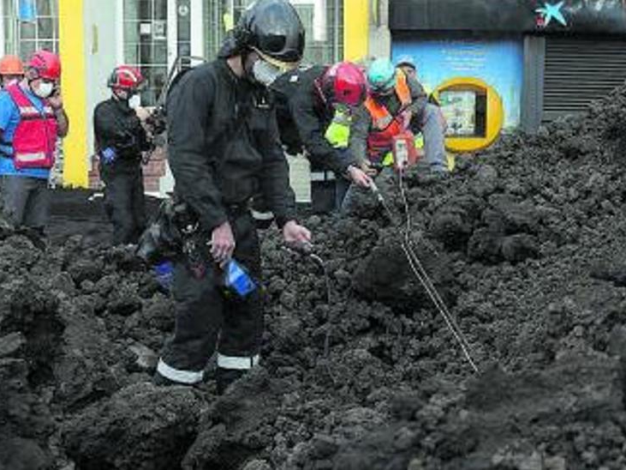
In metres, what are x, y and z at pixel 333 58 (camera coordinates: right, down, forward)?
(0.28, -2.42, 16.58)

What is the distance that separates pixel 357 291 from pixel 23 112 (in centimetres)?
384

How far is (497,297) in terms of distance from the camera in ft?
19.8

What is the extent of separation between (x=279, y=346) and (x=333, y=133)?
10.1 ft

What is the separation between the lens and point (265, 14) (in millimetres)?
5412

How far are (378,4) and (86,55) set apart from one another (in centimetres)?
401

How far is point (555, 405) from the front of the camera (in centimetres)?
312

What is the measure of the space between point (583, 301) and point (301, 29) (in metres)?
1.86

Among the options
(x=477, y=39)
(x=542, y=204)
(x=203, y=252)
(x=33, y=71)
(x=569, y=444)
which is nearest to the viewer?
(x=569, y=444)

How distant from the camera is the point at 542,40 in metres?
16.0

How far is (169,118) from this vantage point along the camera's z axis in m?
5.41

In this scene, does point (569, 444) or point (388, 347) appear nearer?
point (569, 444)

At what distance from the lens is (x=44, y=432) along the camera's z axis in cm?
442

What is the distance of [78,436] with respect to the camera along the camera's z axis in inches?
186

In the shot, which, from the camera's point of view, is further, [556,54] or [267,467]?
[556,54]

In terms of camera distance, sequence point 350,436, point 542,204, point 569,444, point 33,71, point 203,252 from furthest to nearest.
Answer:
point 33,71
point 542,204
point 203,252
point 350,436
point 569,444

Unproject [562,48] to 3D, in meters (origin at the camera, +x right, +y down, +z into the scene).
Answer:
(3.36, -2.51, 16.15)

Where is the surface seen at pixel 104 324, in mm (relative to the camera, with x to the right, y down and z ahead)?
(-1185, 508, 6874)

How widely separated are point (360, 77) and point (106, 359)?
3.27 metres

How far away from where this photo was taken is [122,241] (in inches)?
389

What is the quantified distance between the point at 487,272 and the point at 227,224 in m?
1.65

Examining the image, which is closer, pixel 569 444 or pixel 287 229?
pixel 569 444

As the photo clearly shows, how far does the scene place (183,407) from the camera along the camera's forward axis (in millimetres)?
4793
